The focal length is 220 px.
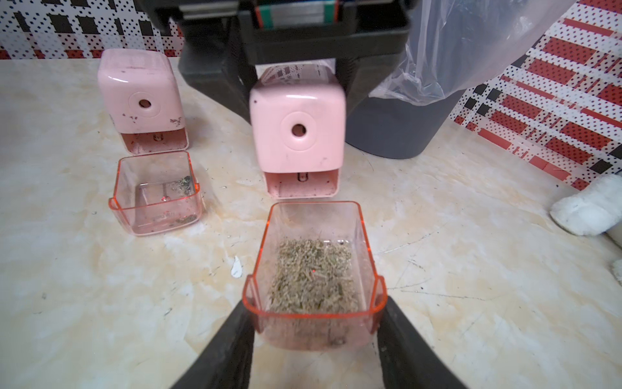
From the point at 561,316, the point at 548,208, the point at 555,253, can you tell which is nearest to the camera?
the point at 561,316

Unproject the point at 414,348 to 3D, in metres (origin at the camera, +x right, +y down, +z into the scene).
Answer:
(0.031, 0.045, 0.066)

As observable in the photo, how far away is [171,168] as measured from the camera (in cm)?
21.1

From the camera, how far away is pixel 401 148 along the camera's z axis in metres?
0.32

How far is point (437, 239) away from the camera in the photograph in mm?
238

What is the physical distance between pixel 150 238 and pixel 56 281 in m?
0.05

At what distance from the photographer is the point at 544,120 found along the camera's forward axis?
455 mm

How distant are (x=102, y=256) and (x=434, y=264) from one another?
277 millimetres

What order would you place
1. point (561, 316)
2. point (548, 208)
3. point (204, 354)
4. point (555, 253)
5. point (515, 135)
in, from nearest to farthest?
point (204, 354) → point (561, 316) → point (555, 253) → point (548, 208) → point (515, 135)

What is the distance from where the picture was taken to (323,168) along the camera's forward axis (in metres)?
0.11

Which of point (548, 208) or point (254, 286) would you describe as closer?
point (254, 286)

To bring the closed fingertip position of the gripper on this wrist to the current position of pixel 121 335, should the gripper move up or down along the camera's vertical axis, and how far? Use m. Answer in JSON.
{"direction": "down", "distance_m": 0.028}

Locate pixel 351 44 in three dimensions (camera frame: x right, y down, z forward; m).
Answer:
(0.016, -0.058, 0.092)

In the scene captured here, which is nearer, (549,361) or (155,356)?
(155,356)

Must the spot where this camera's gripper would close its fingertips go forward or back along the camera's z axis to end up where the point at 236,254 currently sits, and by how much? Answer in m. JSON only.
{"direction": "forward", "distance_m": 0.082}

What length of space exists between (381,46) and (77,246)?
0.750 ft

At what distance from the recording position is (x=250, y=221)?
0.663 ft

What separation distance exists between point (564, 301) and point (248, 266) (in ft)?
1.01

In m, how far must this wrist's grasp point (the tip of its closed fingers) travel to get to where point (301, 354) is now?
0.07

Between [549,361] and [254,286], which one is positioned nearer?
[254,286]

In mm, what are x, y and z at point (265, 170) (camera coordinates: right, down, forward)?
(-24, -10, 111)

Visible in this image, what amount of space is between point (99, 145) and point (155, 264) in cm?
15.7

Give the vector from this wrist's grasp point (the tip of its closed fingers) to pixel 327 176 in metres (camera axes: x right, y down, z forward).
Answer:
(0.008, -0.059, 0.038)

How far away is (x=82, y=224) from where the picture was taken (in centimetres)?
16.7

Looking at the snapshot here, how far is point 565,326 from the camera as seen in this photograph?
0.20 m

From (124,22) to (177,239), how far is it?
1.399 feet

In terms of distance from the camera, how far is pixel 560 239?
0.29 m
